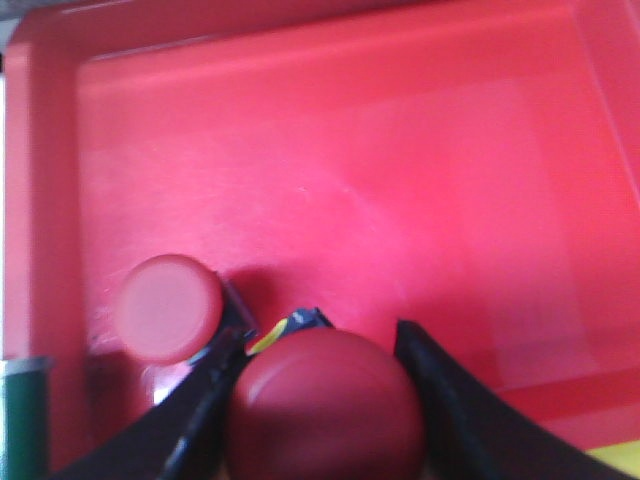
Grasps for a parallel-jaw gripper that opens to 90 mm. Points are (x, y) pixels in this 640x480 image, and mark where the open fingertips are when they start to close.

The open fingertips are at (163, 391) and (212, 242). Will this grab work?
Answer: Yes

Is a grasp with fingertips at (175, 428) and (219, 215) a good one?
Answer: Yes

